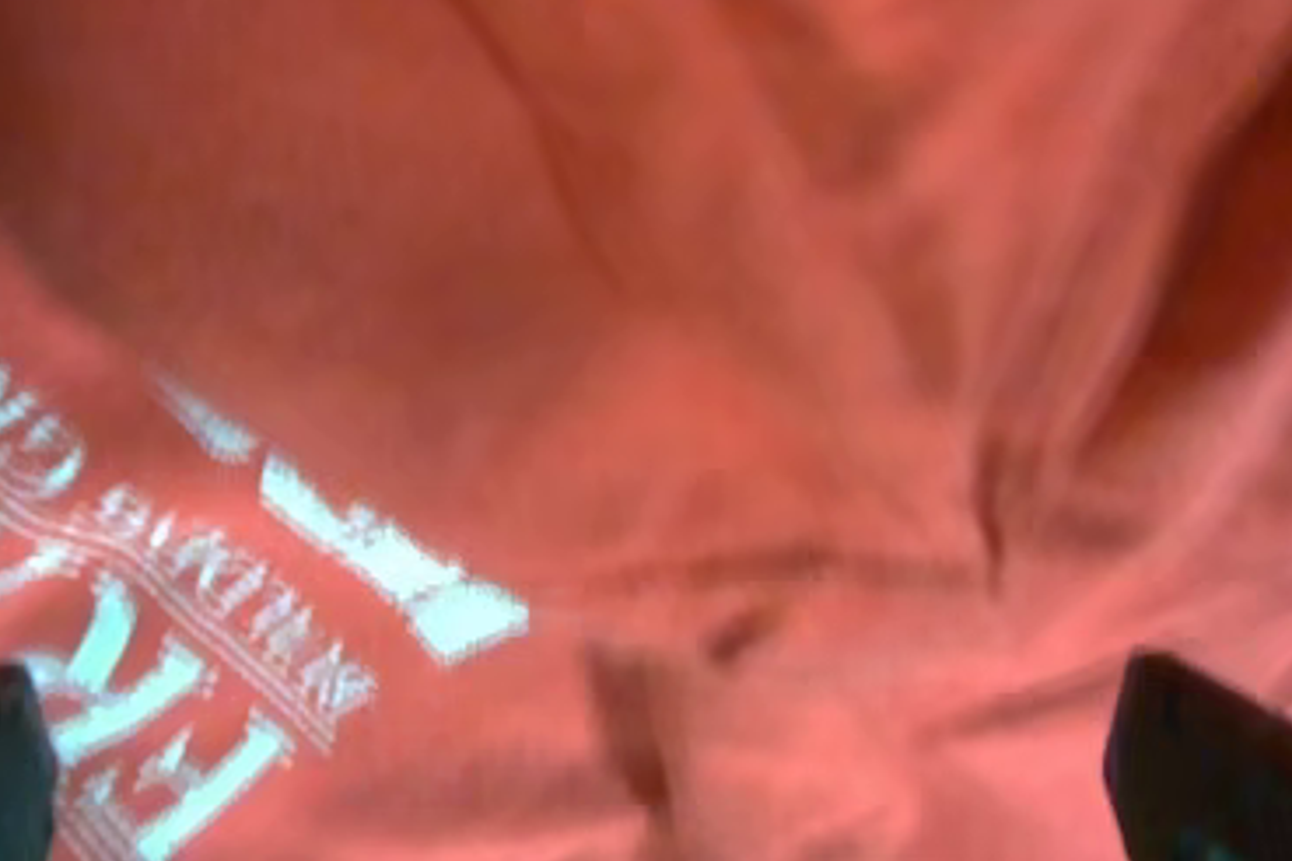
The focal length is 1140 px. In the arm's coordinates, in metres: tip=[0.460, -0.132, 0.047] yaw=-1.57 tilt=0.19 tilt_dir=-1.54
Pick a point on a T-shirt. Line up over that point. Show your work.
T-shirt: pixel (551, 239)
Where the gripper would land: (498, 392)
Gap right in the picture ≈ 0.007 m
Gap up in the picture ≈ 0.021 m
Picture right, in the arm's axes = (cos(yaw), sin(yaw)) = (cos(-1.57), sin(-1.57)) = (0.001, -1.000)
Picture up, in the arm's axes = (-sin(yaw), cos(yaw)) = (1.000, 0.001)
Move = gap right × picture right + gap up × picture up = 0.007 × (0.001, -1.000) + 0.021 × (1.000, 0.001) = (0.021, -0.007) m
Goal = tip + move = (0.460, -0.132) + (0.021, -0.007) = (0.481, -0.139) m
Distance to move = √(0.021² + (-0.007)²) = 0.022 m
Lined up before moving (within 0.02 m)? 0.022 ≥ 0.02, so no
